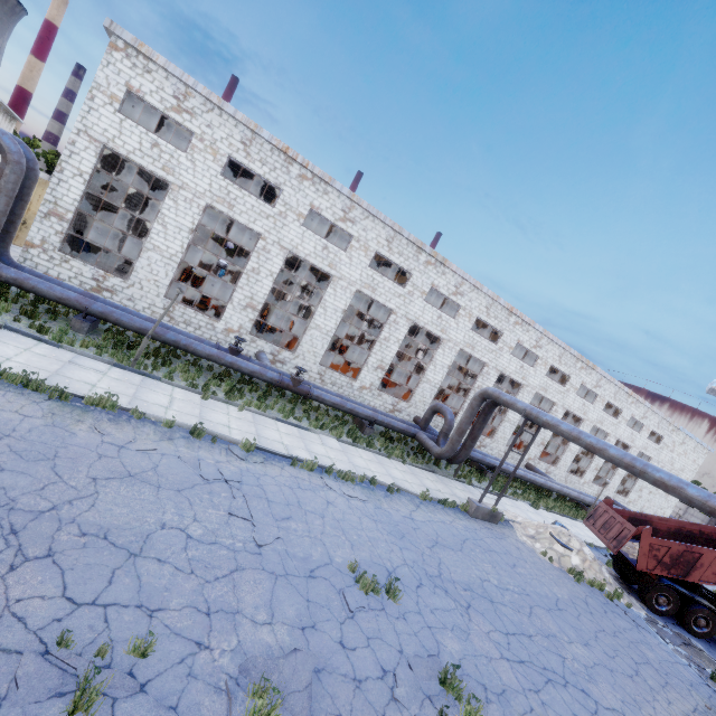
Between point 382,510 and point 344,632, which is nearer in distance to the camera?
point 344,632

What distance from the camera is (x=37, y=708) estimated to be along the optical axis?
3686 millimetres

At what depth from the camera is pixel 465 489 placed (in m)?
18.8

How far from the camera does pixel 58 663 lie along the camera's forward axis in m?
4.11

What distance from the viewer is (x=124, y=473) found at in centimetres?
754

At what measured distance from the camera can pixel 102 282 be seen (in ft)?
55.3

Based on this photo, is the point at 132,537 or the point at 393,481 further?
the point at 393,481

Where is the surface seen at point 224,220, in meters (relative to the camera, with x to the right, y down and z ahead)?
(-12.77, -13.09, 34.19)

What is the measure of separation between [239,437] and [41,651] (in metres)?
7.59

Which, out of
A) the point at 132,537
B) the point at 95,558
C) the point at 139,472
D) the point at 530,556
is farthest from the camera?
the point at 530,556

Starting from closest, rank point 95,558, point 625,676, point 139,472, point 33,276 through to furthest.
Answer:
1. point 95,558
2. point 139,472
3. point 625,676
4. point 33,276

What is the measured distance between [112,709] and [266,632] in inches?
87.6

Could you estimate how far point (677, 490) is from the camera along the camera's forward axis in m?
10.2

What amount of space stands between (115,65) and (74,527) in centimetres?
1849

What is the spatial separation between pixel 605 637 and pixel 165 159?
24.9 meters

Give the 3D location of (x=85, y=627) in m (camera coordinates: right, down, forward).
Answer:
(-3.48, 3.44, 4.58)

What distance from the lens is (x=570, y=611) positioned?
37.8 feet

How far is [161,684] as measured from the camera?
14.4ft

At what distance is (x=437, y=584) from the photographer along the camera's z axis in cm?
932

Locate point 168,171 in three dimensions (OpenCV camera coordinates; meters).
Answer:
(-8.81, -8.66, 16.64)

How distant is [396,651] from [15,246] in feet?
89.9

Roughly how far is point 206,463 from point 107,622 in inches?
183

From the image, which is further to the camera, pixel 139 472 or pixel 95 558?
pixel 139 472
